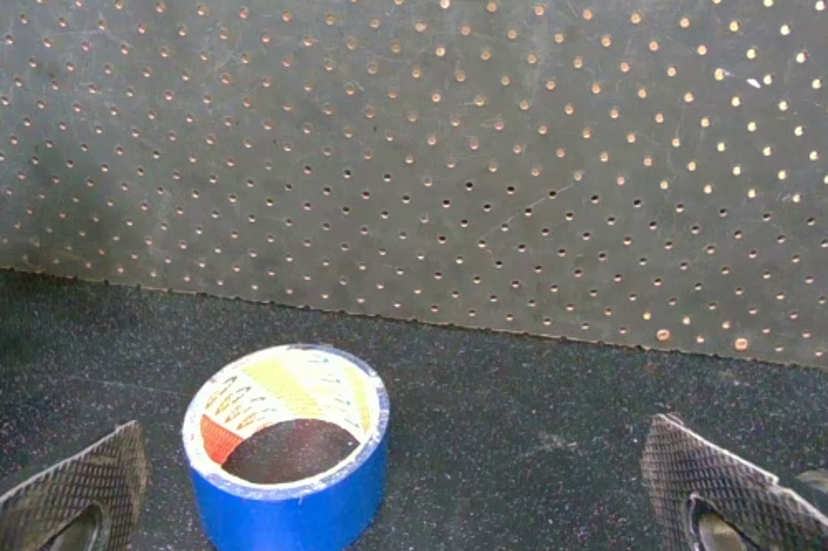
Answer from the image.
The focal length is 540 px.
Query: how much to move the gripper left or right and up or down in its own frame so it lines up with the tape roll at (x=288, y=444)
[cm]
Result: The in-plane displacement from the gripper axis to the tape roll at (x=288, y=444) amounts to 6.0cm to the left and 14.9cm down.
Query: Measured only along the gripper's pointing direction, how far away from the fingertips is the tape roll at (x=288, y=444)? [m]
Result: The tape roll at (x=288, y=444): 0.133m.
